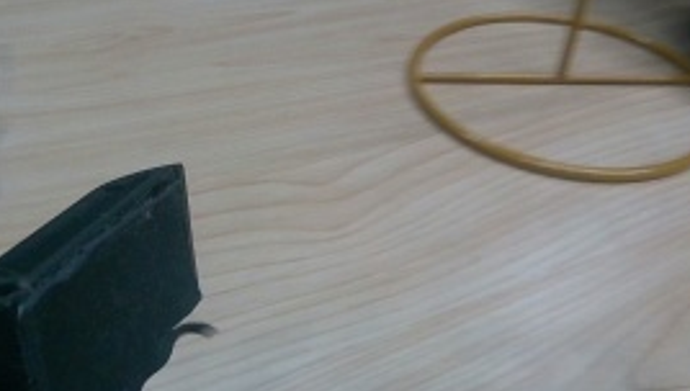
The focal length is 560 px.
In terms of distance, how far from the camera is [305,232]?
0.676 ft

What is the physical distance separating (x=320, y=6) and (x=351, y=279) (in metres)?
0.222

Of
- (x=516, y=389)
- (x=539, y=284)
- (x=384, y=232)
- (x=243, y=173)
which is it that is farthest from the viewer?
(x=243, y=173)

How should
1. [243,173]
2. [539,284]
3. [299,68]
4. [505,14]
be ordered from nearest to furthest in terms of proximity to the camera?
1. [539,284]
2. [243,173]
3. [299,68]
4. [505,14]

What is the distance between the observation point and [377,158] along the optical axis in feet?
0.779

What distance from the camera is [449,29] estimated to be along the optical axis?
1.057 ft

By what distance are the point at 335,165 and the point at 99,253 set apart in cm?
16.7

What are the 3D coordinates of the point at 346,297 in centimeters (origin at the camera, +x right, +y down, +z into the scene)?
(0.1, 3.3, 18.4)

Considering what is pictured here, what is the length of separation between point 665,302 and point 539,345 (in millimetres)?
49

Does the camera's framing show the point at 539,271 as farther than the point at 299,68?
No

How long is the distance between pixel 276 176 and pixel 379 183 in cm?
4.2

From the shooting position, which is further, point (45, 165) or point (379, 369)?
point (45, 165)

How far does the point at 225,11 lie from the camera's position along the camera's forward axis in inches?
13.72

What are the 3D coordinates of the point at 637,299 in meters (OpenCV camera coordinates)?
(0.097, 0.035, 0.177)

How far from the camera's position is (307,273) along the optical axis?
7.55 inches

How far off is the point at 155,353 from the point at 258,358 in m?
0.090

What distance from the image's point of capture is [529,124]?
25.3 centimetres

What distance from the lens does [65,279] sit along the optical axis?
6.6cm

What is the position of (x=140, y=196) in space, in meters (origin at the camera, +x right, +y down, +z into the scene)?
(-0.028, 0.000, 0.082)

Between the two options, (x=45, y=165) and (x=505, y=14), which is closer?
(x=45, y=165)

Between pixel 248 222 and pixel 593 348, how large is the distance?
0.125 m

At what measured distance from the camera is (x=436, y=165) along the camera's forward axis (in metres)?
0.233

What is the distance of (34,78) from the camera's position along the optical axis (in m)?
0.290
